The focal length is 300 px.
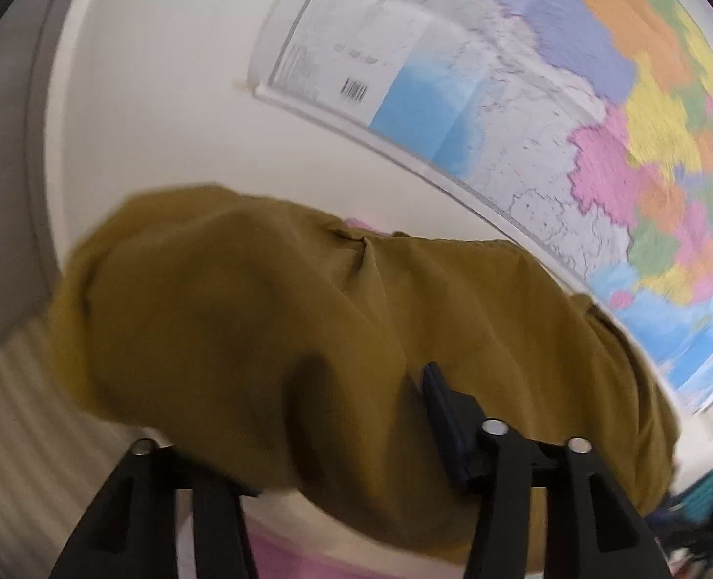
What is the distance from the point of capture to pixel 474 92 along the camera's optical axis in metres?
0.244

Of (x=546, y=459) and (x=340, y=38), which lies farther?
(x=340, y=38)

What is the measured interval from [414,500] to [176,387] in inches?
2.89

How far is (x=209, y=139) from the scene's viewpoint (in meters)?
0.362

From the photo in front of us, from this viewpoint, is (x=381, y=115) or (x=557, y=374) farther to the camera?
(x=381, y=115)

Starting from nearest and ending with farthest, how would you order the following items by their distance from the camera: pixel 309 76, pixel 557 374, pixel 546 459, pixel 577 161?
1. pixel 546 459
2. pixel 557 374
3. pixel 577 161
4. pixel 309 76

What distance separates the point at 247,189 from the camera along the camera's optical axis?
14.46 inches

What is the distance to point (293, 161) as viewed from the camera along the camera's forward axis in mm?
337

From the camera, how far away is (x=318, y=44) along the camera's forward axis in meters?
0.272

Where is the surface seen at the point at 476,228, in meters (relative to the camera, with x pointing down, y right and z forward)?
(-0.064, 0.125, 0.296)

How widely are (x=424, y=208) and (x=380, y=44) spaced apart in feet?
0.650

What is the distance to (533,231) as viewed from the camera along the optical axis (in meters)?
0.274

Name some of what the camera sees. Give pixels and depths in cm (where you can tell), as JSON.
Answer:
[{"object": "mustard garment", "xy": [272, 331]}, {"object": "wall map", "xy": [578, 127], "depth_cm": 21.4}]

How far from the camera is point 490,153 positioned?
263 millimetres

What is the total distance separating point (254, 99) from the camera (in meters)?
0.322

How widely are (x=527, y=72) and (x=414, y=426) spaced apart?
335 mm

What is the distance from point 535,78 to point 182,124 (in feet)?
1.593

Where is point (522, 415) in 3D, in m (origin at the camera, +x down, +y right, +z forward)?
(0.059, 0.079, 0.119)
